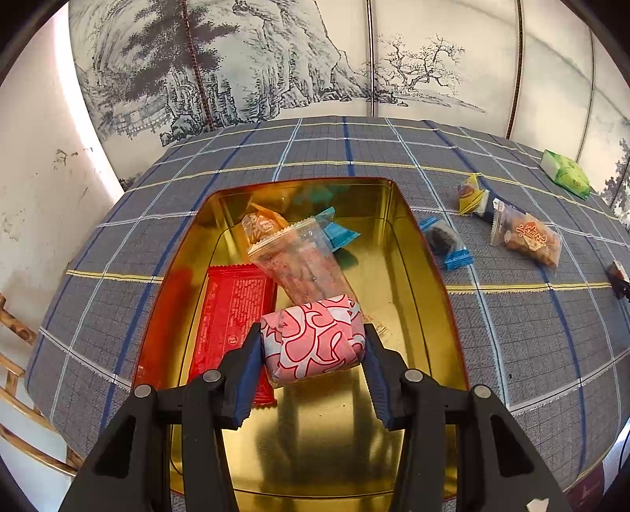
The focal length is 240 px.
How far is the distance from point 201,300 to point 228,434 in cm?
11.0

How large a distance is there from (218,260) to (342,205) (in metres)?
0.128

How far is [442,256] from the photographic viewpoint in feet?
0.658

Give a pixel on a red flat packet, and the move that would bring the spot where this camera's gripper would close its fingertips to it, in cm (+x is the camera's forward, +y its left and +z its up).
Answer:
(232, 315), offset (3.2, 5.7, 0.1)

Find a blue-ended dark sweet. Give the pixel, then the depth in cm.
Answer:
[445,244], 19.2 cm

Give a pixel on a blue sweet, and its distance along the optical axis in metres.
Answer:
(339, 234), 0.196 metres

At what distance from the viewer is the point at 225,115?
0.594 metres

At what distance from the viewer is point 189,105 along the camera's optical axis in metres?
0.547

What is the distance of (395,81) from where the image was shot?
1.681 feet

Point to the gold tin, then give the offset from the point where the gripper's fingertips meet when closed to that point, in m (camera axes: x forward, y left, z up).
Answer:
(414, 232), offset (0.033, -0.073, 0.060)

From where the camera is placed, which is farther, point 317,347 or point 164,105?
point 164,105

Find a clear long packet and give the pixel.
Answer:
(303, 264)

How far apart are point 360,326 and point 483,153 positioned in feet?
1.633

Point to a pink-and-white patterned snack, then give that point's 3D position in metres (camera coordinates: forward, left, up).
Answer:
(313, 341), at (0.100, 0.000, -0.031)

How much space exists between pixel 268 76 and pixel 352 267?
638mm

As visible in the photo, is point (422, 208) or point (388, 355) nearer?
point (388, 355)

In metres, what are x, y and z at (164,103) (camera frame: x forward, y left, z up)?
(0.519, 0.465, 0.513)

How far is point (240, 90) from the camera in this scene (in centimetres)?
53.8

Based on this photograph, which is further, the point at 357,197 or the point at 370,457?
the point at 357,197

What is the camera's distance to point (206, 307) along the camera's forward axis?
16.7cm

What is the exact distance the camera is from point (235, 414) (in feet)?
0.204

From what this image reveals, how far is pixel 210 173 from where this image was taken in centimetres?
35.2

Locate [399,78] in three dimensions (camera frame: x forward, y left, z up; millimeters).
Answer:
(503, -246, 540)
